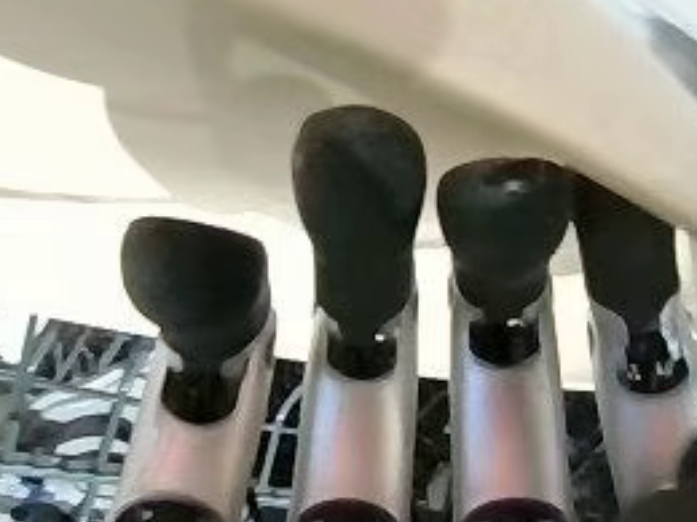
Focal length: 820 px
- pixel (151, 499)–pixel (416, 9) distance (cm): 5.9
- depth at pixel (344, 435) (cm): 10.0
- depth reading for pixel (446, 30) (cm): 6.6
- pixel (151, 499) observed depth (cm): 9.3
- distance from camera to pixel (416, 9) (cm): 6.5
